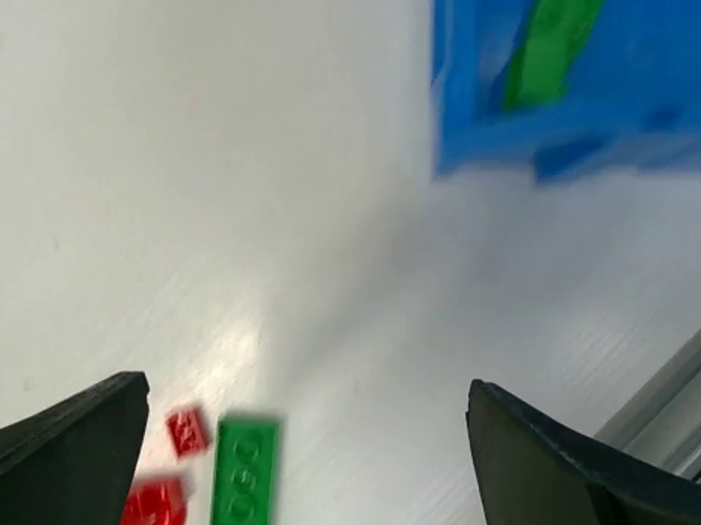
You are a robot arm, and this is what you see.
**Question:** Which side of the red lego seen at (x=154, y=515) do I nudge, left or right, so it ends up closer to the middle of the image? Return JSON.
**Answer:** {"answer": "left"}

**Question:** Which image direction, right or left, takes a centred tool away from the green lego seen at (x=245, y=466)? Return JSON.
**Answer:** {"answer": "right"}

